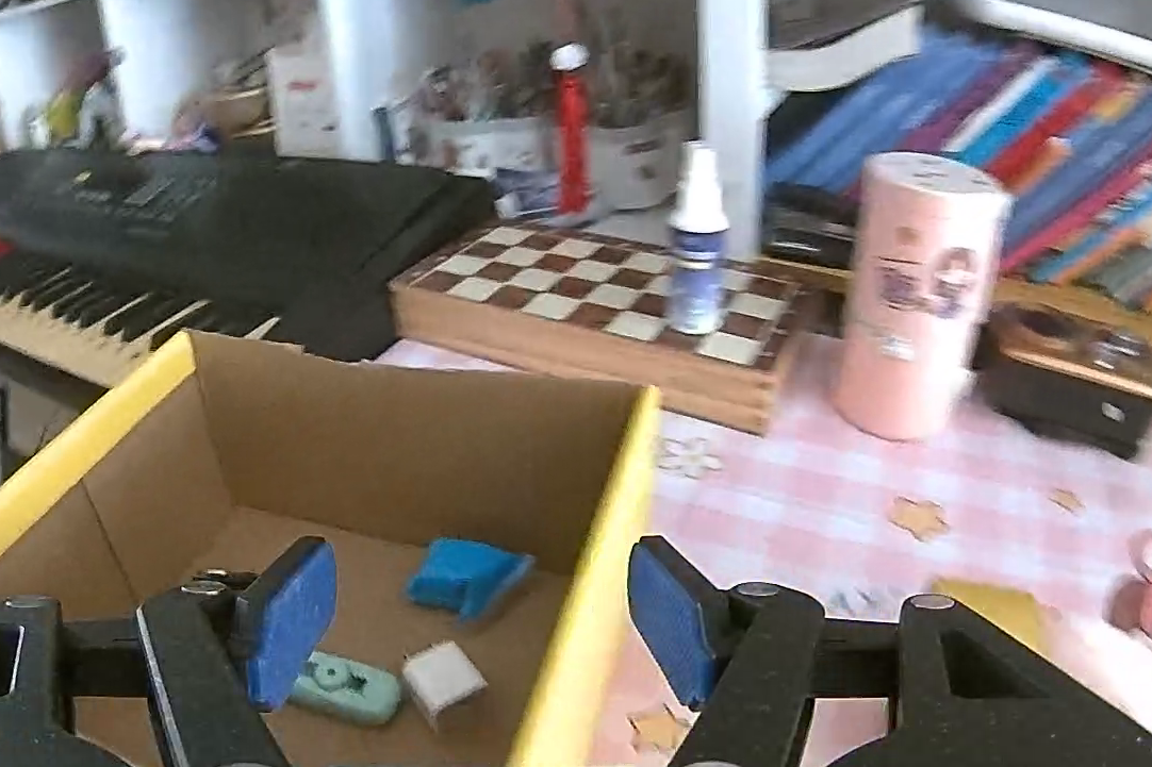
Q: After turning the image 90 degrees counterclockwise, is the plug below or above the pink canister?
Options: above | below
A: below
Q: If a printer prints this photo starting from its bottom edge, which of the pink canister or the plug gets printed first?
Options: the plug | the pink canister
A: the plug
Q: After a left-right flip of the image, is the plug to the left or right of the pink canister?
Options: right | left
A: right
